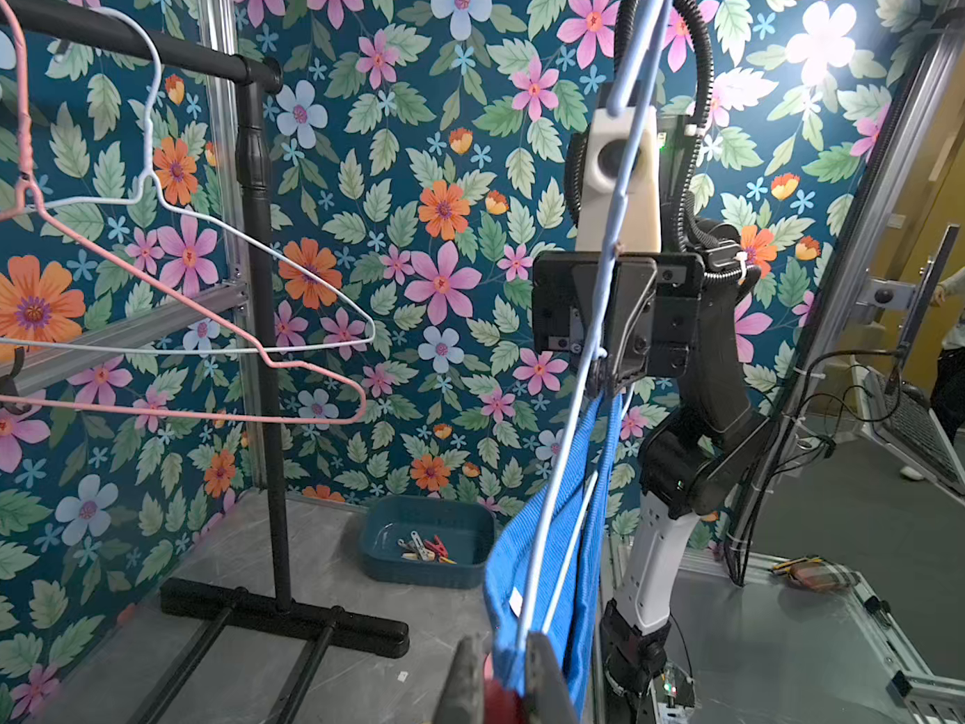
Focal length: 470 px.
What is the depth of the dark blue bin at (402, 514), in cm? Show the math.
Physical span ≈ 17.4 cm
Opposite edges: (422, 584), (431, 498)
Span in pixels = sqrt((431 - 422)^2 + (584 - 498)^2) = 86 px
Distance = focal length * physical span / span in pixels = 470 * 17.4 / 86 = 95.1 cm
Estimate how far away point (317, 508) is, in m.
1.002
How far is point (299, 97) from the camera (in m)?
0.779
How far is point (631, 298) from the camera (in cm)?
26.2
